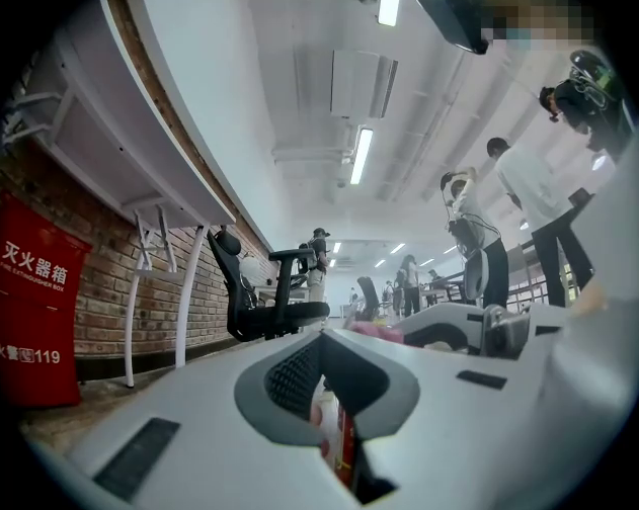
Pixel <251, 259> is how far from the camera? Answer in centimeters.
90.6 cm
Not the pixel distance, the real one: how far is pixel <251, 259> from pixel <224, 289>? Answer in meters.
0.694 m
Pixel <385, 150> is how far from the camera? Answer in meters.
2.469 m
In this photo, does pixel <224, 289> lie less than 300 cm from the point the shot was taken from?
yep
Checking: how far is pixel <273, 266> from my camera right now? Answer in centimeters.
278.4 cm
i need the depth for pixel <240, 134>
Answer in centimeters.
120.2 cm
